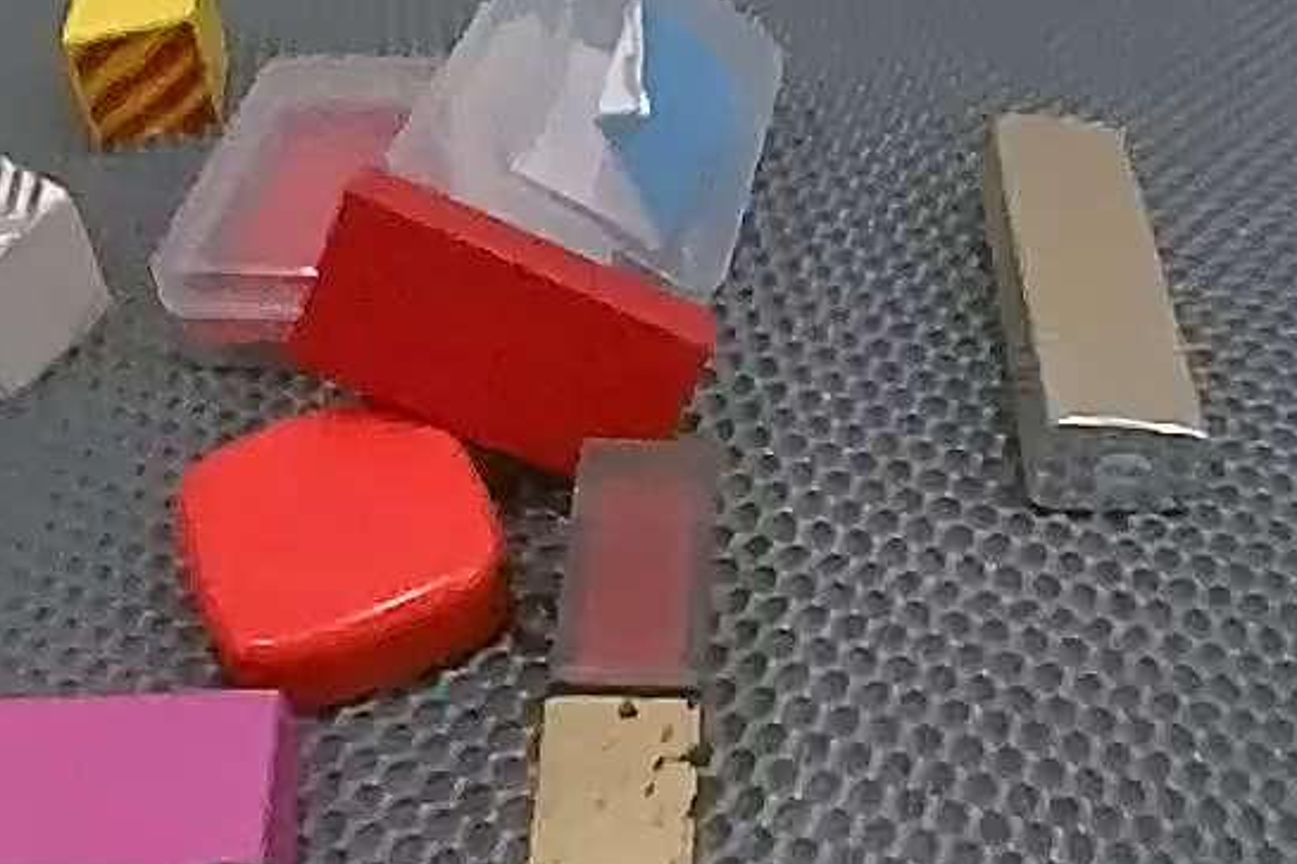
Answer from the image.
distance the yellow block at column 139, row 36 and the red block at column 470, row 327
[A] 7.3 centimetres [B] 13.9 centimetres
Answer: B
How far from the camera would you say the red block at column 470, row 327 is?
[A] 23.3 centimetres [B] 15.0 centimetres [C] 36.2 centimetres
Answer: A
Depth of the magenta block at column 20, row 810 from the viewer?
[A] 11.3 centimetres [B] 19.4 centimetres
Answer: B
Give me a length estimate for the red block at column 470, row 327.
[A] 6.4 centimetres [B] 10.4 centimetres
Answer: A
